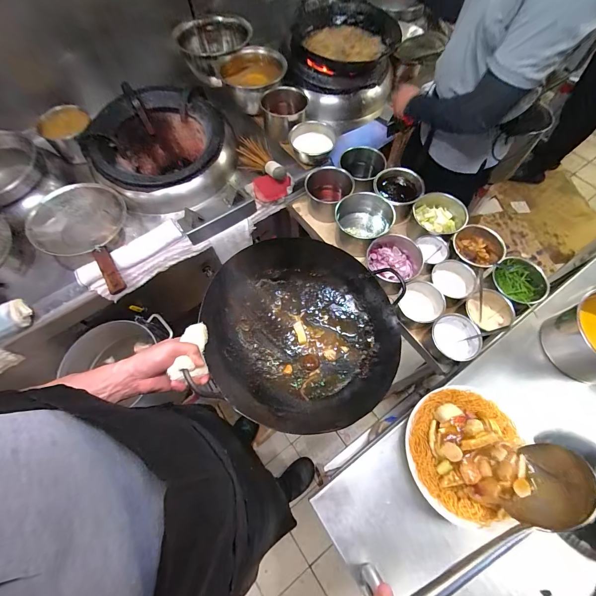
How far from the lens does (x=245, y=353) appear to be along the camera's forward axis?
2.087ft

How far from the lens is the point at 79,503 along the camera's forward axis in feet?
0.72

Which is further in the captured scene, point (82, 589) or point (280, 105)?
point (280, 105)

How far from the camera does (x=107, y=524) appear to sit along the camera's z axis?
229 millimetres

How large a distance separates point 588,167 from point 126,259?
9.239ft

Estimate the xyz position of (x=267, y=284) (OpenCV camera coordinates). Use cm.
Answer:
(-7.5, -3.4, 72.0)

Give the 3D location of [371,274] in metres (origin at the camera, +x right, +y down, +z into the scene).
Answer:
(0.187, -0.059, 0.731)

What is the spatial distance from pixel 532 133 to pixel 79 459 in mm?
1845

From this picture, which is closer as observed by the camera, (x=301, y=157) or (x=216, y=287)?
(x=216, y=287)

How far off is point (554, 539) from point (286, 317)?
0.68m

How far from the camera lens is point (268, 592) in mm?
1112

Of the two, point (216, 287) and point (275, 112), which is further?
point (275, 112)

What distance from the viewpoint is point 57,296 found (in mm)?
841

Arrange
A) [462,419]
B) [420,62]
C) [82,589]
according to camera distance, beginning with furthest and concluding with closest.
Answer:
[420,62], [462,419], [82,589]

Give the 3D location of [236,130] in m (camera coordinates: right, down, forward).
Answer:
(-0.249, -0.674, 1.157)

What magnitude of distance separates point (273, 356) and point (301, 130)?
0.82m

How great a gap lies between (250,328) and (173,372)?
0.726 feet

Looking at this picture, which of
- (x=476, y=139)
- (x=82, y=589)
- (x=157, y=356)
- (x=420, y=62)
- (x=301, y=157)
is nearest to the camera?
(x=82, y=589)

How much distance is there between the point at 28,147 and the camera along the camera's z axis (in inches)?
40.20

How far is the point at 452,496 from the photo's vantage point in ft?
1.74

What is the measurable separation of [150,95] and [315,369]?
3.863 ft

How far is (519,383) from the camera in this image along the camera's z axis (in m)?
0.69

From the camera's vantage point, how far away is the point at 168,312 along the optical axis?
1.08m
